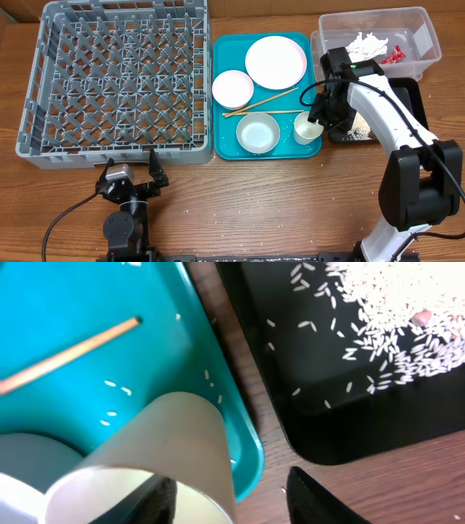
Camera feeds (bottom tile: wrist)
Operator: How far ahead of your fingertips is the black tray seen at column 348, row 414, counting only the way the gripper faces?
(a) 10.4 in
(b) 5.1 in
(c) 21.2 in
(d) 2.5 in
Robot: d
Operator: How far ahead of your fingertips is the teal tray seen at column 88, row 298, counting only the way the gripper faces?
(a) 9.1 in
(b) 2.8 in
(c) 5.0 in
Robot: b
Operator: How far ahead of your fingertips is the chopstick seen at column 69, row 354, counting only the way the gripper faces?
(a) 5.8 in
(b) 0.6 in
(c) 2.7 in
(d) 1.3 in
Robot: c
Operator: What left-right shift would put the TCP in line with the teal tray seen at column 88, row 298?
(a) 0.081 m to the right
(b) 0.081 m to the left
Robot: b
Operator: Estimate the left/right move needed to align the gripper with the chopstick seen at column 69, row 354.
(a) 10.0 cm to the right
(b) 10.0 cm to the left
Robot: b
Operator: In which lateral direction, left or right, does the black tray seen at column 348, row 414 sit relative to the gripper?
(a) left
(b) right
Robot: b
